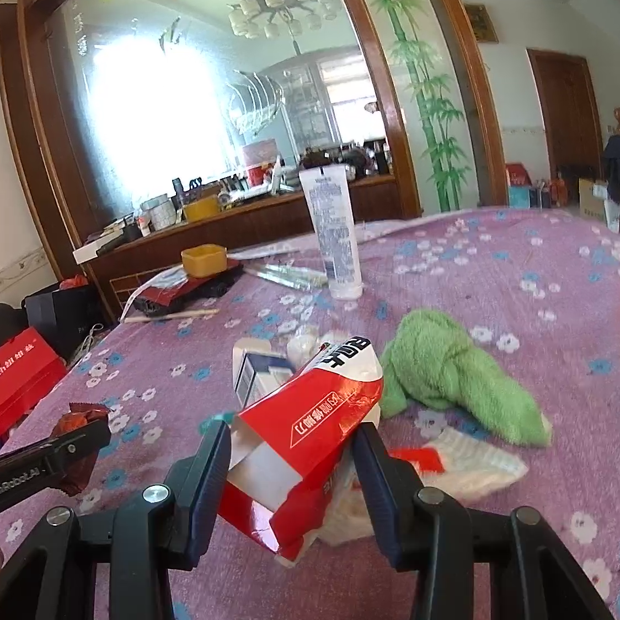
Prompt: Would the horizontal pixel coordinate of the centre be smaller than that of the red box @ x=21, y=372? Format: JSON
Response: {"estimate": "no"}

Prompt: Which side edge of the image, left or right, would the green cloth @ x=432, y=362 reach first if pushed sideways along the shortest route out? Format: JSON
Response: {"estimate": "right"}

